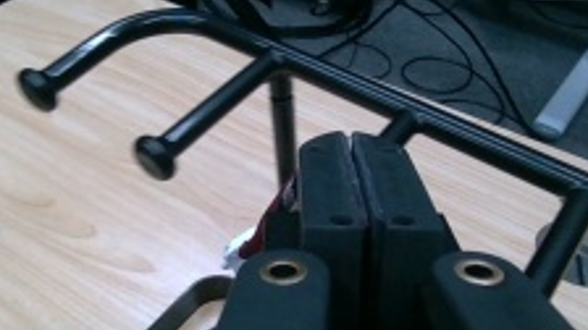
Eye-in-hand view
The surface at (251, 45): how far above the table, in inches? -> 7.4
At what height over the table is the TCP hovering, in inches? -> 7.7
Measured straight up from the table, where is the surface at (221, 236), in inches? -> 0.0
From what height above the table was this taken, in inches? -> 11.1
